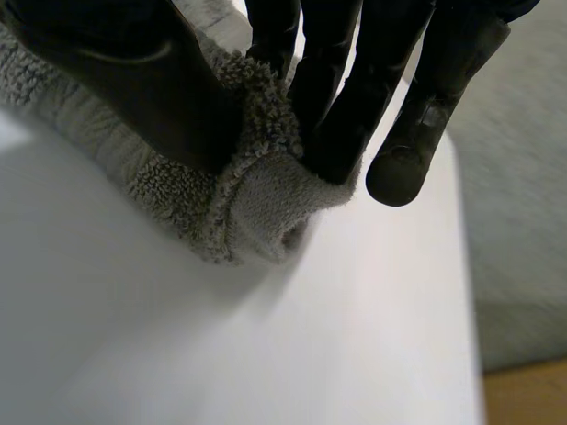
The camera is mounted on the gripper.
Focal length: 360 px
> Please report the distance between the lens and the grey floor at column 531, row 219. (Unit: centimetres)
It's 65.4 centimetres away.
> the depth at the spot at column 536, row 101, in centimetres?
It's 55.4 centimetres away.
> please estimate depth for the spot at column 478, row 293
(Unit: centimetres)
78.4 centimetres or so.
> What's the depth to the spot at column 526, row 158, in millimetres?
The spot at column 526, row 158 sits about 602 millimetres away.
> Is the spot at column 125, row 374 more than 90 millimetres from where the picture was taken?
Yes
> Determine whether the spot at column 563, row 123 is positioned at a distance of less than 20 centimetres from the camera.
No
